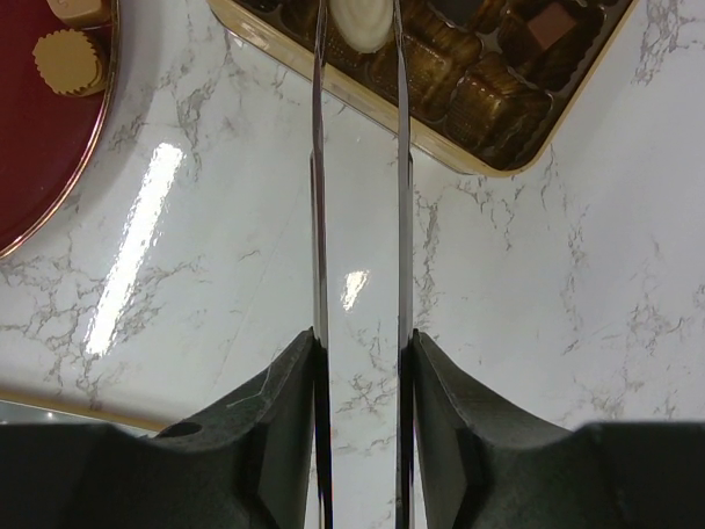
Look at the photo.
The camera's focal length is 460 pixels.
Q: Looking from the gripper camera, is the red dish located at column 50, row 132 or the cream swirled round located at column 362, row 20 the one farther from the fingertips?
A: The red dish.
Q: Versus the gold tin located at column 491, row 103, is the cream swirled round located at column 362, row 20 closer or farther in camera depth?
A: Closer.
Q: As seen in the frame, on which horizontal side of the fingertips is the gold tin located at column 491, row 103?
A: Right.
